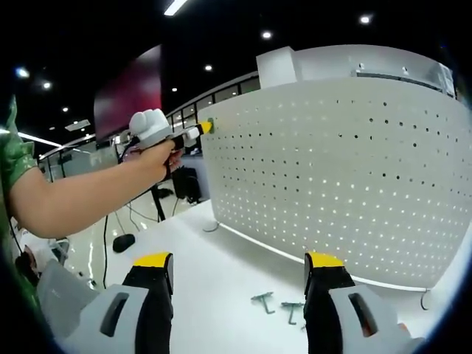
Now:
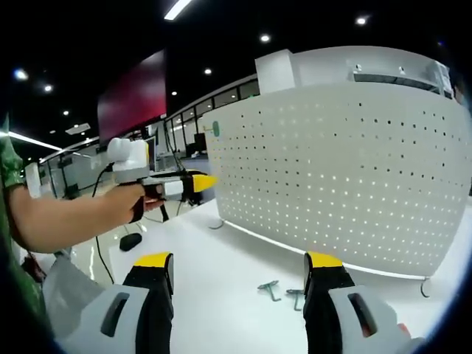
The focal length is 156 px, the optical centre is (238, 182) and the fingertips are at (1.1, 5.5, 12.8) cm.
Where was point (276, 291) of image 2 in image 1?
[270, 303]
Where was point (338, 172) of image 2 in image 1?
[340, 178]
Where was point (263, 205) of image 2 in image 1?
[259, 209]
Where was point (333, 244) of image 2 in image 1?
[334, 254]
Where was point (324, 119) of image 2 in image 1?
[326, 118]
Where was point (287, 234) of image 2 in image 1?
[284, 241]
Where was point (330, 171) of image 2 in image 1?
[331, 176]
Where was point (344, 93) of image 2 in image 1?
[348, 89]
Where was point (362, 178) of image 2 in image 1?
[363, 184]
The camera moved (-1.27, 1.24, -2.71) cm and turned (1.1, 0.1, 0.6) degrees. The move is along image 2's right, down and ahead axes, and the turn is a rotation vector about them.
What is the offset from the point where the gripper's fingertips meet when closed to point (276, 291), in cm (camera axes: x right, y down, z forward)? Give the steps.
Same point in image 1: (270, 303)
Lens distortion: too large to triangulate
Depth by eye ≈ 24.8 cm
Right of the camera ≈ 7.5 cm
Down from the camera ≈ 21.9 cm
From the fingertips = (right, down, depth) - fingertips = (7.5, 21.9, 24.8) - (1.1, 5.5, 12.8) = (6.4, 16.4, 12.0) cm
Between the fingers? no
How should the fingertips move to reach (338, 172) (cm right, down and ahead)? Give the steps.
Same point in image 1: (340, 178)
Lens distortion: too large to triangulate
Depth by eye ≈ 23.3 cm
Right of the camera ≈ 17.6 cm
Down from the camera ≈ -1.6 cm
From the fingertips = (right, down, depth) - fingertips = (17.6, -1.6, 23.3) - (1.1, 5.5, 12.8) = (16.5, -7.1, 10.5) cm
Between the fingers? no
